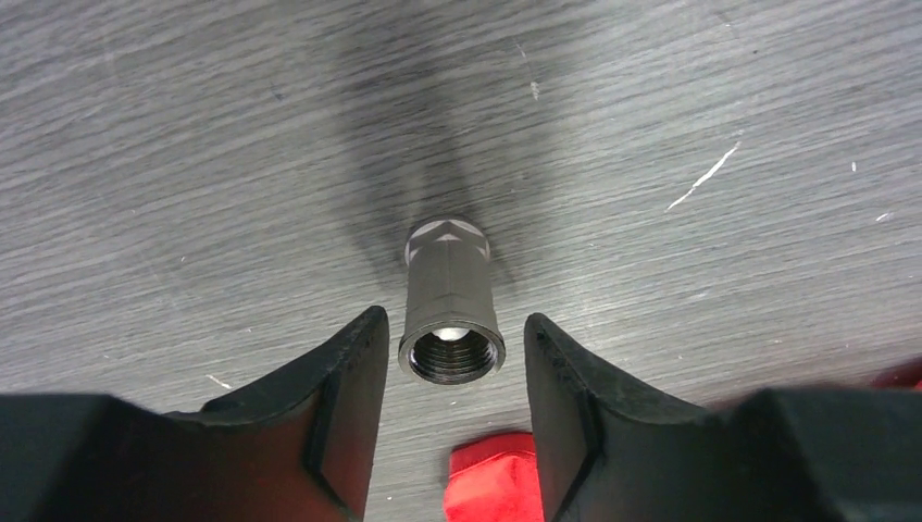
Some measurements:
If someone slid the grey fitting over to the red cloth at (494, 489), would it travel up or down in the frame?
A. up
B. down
B
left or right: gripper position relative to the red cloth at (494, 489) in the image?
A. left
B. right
A
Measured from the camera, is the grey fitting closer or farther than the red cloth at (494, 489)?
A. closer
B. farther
A
